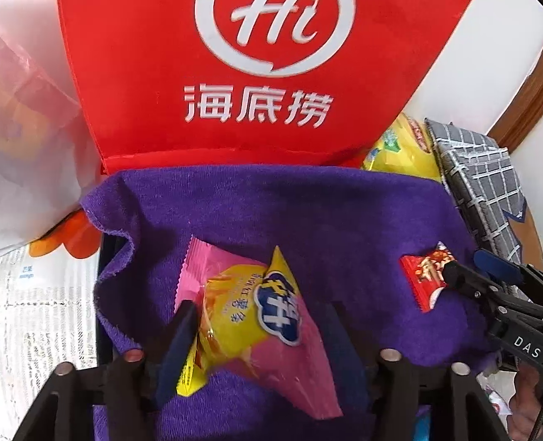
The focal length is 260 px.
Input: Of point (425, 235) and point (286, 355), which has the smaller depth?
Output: Point (286, 355)
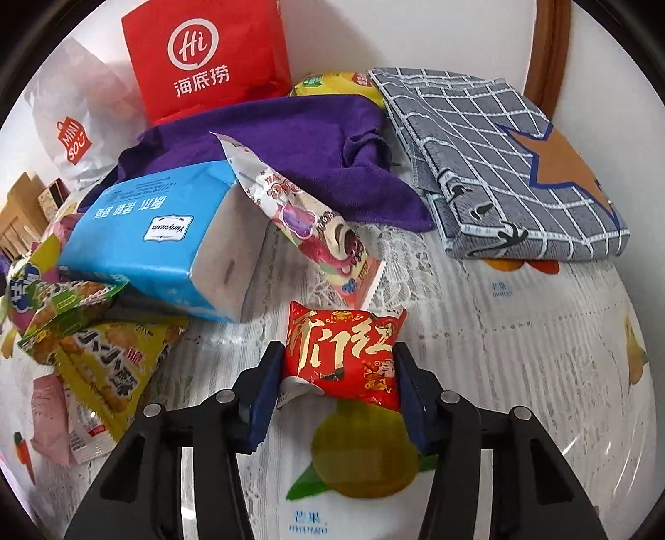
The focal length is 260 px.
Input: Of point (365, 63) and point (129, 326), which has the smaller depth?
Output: Point (129, 326)
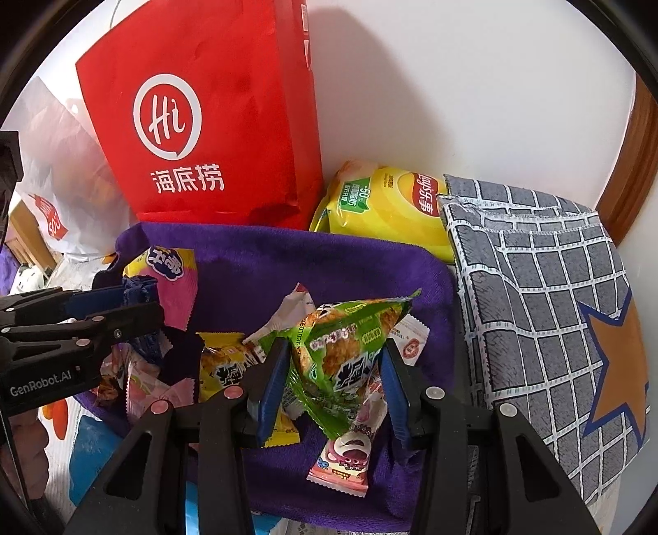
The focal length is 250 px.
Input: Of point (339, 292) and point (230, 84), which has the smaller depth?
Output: Point (230, 84)
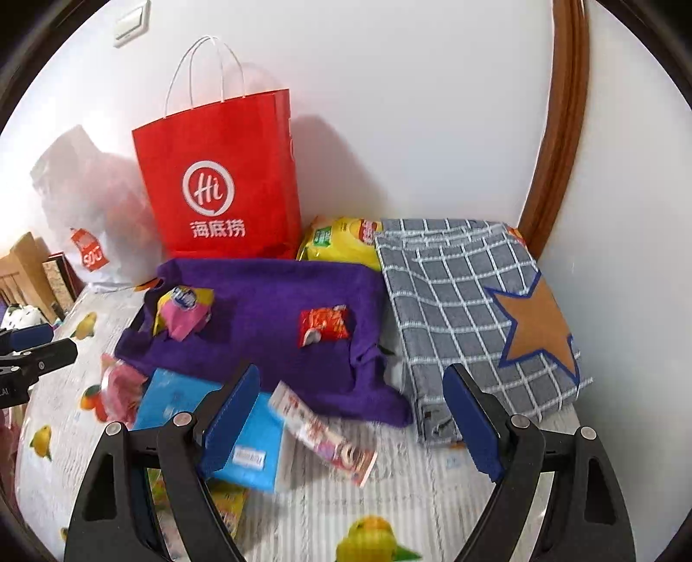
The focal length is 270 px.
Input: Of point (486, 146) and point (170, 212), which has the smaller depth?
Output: Point (170, 212)
